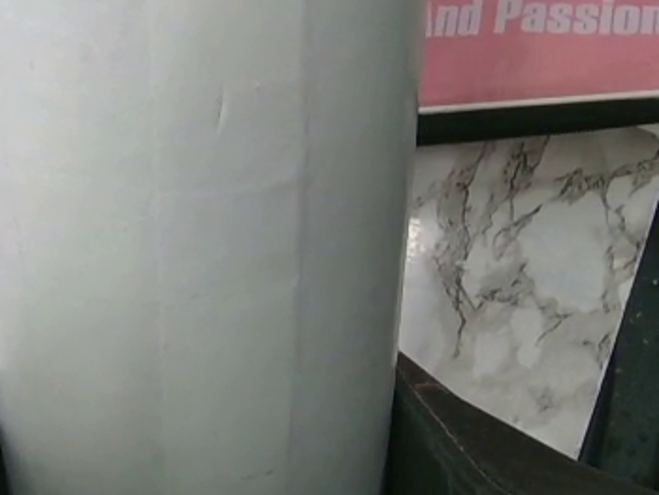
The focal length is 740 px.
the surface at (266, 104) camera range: 7.5 cm
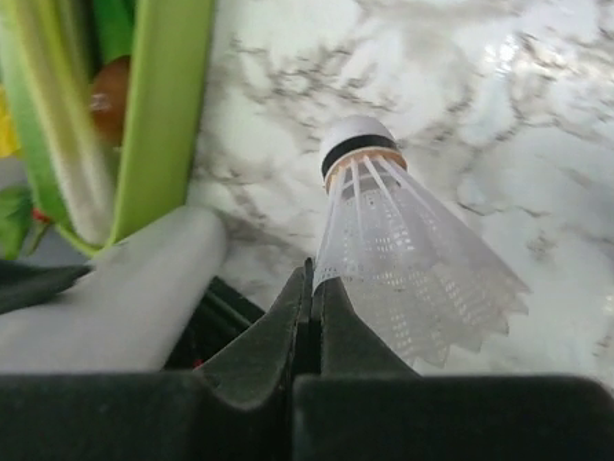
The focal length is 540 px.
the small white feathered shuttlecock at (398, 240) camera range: 14.1 cm
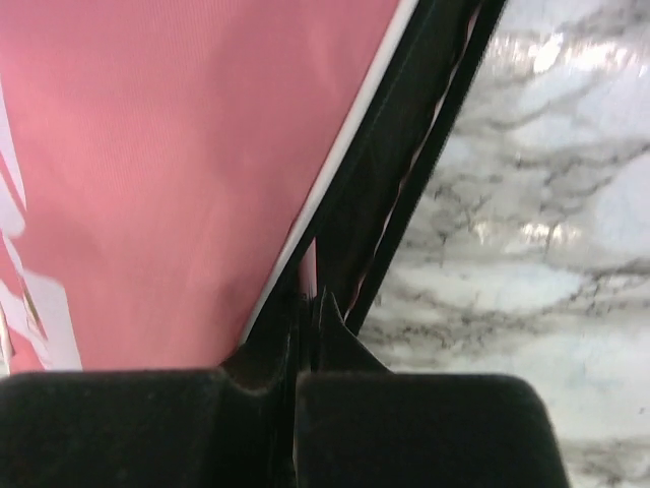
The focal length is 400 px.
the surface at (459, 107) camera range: 14.5 cm
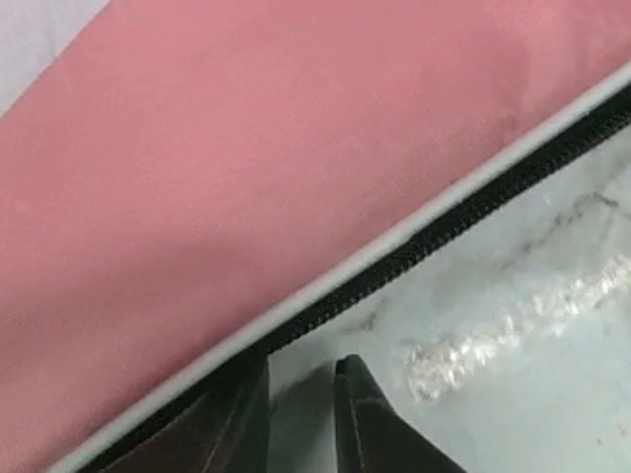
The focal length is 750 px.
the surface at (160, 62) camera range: 14.6 cm
